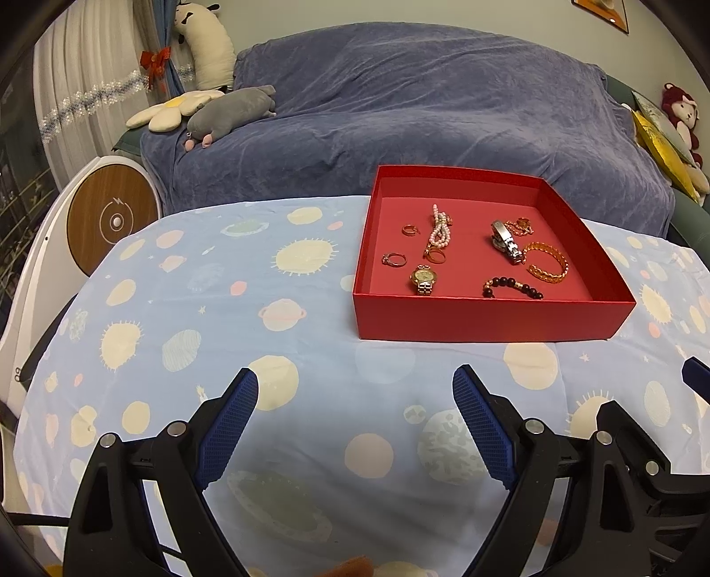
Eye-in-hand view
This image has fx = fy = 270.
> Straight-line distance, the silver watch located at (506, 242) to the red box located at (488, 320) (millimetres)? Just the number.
124
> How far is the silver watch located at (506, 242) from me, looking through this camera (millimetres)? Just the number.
253
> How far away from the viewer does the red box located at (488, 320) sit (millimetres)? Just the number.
173
